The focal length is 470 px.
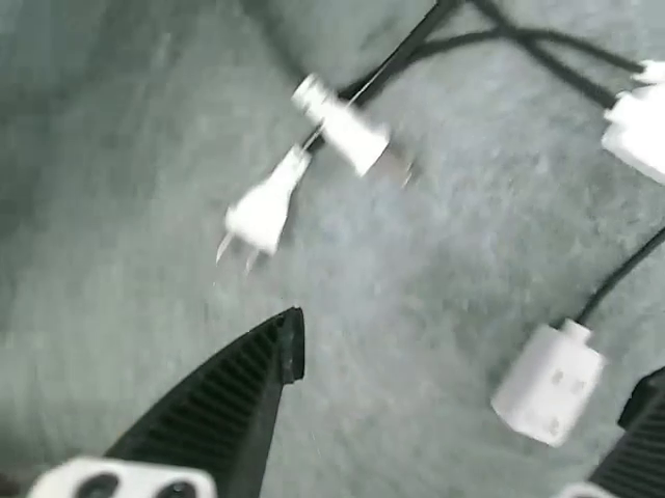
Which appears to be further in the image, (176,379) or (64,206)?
(176,379)

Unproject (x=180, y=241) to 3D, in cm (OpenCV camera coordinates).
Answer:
(-7.0, -0.4, 20.3)

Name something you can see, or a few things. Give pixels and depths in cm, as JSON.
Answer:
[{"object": "white socket block", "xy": [550, 385], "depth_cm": 21.6}]

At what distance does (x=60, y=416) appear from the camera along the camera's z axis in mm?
225

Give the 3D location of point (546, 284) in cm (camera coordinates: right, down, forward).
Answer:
(9.6, 1.7, 22.3)

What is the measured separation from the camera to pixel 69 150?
0.189 m

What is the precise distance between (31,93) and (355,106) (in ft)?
0.414

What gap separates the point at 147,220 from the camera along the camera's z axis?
0.200 metres

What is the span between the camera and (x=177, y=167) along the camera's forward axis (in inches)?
7.64

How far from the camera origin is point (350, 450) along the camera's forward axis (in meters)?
0.243

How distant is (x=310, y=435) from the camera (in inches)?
9.38

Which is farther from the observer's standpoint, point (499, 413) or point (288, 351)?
point (499, 413)

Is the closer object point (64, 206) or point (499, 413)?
point (64, 206)

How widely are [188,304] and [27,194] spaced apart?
0.079 m

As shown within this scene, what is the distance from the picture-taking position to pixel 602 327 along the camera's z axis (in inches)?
9.16

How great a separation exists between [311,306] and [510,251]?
96 millimetres

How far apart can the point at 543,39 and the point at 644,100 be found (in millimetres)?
46

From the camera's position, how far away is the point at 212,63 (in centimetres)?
18.3
